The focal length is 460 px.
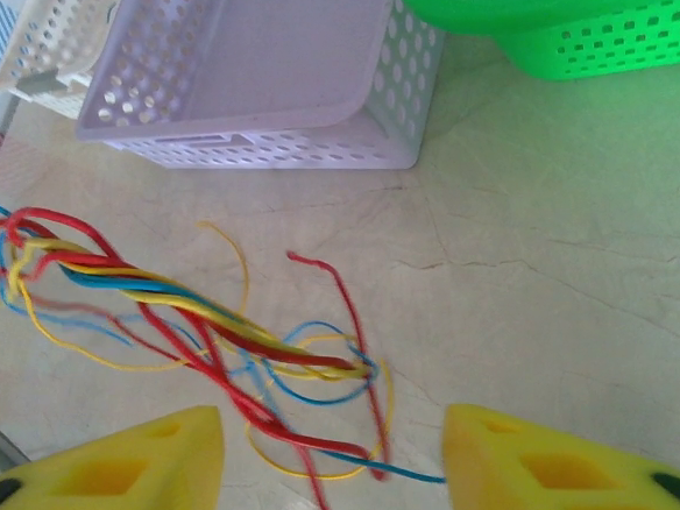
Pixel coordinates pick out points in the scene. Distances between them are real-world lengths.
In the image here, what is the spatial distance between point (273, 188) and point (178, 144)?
0.071 metres

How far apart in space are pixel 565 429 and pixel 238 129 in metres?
0.210

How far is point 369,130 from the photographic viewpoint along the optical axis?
228mm

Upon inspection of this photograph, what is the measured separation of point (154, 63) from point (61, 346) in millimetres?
267

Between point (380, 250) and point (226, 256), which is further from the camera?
point (226, 256)

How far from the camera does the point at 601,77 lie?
0.234 metres

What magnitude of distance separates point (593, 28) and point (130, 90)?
32.7 centimetres

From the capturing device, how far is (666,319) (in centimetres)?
19.4

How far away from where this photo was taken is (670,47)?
193 mm

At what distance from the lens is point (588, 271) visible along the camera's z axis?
0.213 metres

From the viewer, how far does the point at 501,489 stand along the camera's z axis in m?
0.064

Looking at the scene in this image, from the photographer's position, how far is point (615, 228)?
213 millimetres

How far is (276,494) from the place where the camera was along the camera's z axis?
261mm

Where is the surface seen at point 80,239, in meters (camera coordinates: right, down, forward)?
(-0.256, -0.016, 0.442)

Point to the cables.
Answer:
(189,302)

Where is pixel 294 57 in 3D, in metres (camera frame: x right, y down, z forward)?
(-0.036, -0.153, 0.353)

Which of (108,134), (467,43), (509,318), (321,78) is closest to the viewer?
(509,318)

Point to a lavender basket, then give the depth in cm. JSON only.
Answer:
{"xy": [306, 144], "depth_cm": 26.3}

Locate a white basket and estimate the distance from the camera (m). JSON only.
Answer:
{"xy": [49, 45], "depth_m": 0.492}

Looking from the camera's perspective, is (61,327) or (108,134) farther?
(61,327)
